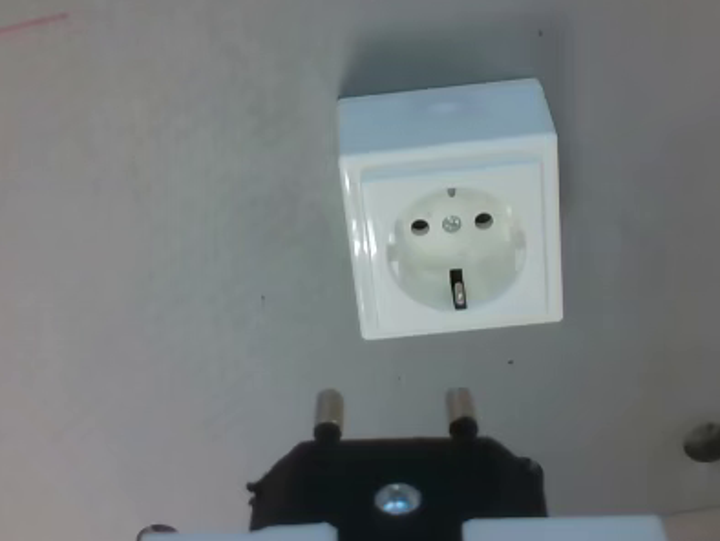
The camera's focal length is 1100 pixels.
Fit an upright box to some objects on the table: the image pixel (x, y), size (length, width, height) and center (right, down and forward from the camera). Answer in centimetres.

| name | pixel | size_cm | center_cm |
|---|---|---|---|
| white power socket | [452, 194] | [6.1, 6.0, 5.0] | [2.7, -2.1, 33.4] |

